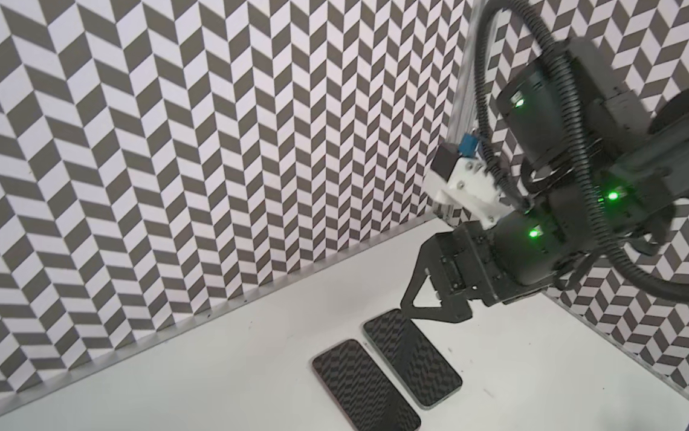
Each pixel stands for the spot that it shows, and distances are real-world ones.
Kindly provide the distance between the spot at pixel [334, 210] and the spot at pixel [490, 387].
0.344 metres
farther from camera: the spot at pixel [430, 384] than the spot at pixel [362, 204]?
no
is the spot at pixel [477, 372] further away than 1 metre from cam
no
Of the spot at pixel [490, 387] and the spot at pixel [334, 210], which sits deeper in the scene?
the spot at pixel [334, 210]
